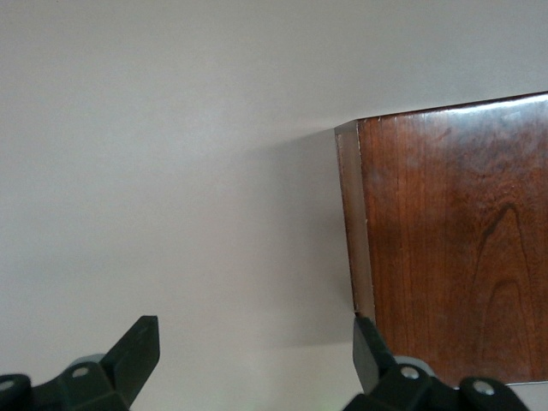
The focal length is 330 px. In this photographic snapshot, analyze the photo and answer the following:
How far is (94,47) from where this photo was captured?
56.4 cm

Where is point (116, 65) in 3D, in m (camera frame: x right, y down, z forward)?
(-0.276, -0.248, 0.567)

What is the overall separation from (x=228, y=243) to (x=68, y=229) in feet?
1.021

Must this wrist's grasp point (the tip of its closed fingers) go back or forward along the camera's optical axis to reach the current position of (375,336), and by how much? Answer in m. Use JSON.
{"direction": "back", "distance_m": 0.033}

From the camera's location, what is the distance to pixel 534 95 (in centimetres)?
34.5

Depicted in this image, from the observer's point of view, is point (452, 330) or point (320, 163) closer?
point (452, 330)

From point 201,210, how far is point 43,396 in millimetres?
517

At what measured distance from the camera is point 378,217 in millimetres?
379

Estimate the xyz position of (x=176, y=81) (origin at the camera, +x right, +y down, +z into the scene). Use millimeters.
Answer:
(-172, -219, 567)

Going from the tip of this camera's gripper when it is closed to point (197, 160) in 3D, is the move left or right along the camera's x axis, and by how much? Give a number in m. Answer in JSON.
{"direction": "left", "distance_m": 0.131}

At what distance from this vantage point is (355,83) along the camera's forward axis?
21.63 inches

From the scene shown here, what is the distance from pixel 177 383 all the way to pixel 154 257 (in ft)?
0.907

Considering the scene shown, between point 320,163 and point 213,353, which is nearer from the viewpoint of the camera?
point 320,163

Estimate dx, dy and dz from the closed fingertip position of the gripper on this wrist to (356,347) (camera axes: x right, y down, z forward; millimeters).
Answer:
(46, -1, -19)

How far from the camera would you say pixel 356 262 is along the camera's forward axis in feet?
1.677

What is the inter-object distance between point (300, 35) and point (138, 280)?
1.753ft

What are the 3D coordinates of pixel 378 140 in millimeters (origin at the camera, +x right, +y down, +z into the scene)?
(112, -75, 362)

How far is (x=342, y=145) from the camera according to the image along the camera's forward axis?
515 millimetres

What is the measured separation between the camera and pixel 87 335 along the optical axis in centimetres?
67.4

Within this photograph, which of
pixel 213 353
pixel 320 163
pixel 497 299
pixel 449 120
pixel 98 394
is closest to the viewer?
pixel 98 394

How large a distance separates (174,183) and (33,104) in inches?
11.25

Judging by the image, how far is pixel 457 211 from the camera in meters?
0.371

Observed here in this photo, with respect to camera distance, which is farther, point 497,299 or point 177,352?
point 177,352

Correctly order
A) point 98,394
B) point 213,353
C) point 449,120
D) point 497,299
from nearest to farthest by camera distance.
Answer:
1. point 98,394
2. point 449,120
3. point 497,299
4. point 213,353

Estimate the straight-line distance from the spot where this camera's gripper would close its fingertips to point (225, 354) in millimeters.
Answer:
560

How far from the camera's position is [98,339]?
675 mm

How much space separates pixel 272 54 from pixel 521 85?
40.8 cm
